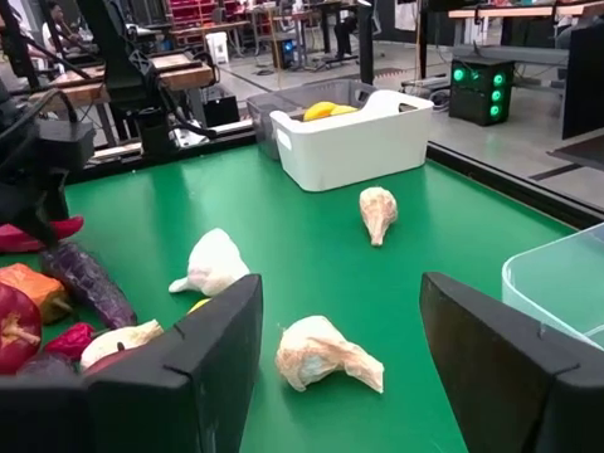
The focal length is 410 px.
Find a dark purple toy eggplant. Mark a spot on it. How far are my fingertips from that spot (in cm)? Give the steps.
Where the fingertips would meet: pixel (337, 294), depth ≈ 10.9 cm
Dark purple toy eggplant: pixel (68, 263), depth ≈ 35.7 cm
Ahead = object depth − fingertip depth = 35.7 − 10.9 = 24.8 cm
Right of the fingertips ≈ -21.2 cm
Down from the fingertips ≈ 1.6 cm
Straight-line distance = √(ahead² + right² + down²) = √(24.8² + (-21.2)² + 1.6²) = 32.7 cm
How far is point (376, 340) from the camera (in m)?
0.294
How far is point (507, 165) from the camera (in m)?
2.548
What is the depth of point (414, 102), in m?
0.569
